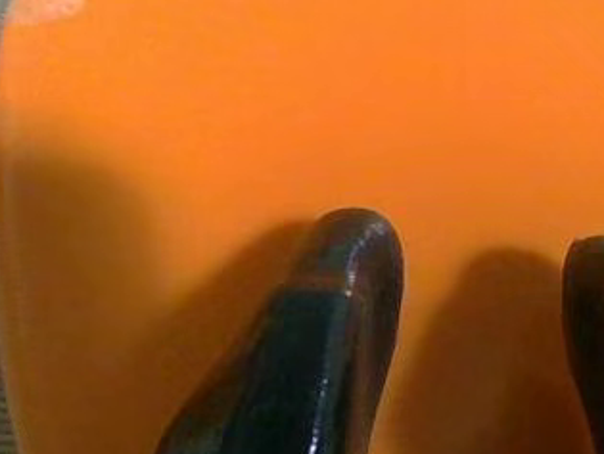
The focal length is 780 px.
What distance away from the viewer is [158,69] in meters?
0.135

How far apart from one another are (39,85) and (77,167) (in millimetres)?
19

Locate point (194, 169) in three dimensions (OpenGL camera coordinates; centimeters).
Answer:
(-1.6, 0.9, -12.3)

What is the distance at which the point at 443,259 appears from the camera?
0.112 m

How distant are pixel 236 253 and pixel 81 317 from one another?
22 millimetres

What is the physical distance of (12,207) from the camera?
0.395 ft

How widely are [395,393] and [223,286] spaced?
27mm

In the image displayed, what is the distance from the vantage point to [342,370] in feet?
0.223

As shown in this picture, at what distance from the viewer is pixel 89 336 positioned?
0.107 meters

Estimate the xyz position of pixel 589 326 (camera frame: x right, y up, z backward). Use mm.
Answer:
(32, -11, -85)

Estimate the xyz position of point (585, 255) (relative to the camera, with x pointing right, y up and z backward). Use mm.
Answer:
(34, -4, -92)

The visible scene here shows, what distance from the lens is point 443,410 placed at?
3.81 inches

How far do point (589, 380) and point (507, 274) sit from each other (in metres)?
0.027

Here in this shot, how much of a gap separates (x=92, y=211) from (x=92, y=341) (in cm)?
2.1

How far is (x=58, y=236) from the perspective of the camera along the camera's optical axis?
11.7cm

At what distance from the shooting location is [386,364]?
94 mm

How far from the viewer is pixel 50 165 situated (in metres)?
0.124
